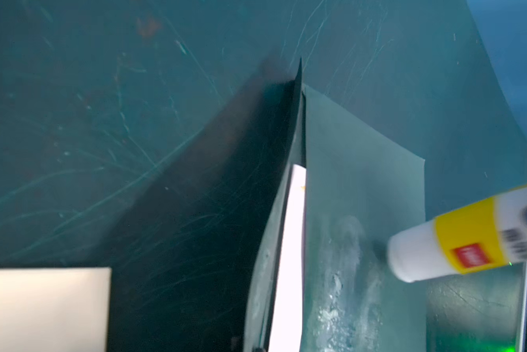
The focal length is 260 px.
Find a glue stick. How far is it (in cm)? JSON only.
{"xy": [519, 225], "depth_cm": 10.0}
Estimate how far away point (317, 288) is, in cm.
12.4
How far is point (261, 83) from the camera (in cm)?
11.9
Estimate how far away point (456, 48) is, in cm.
26.4
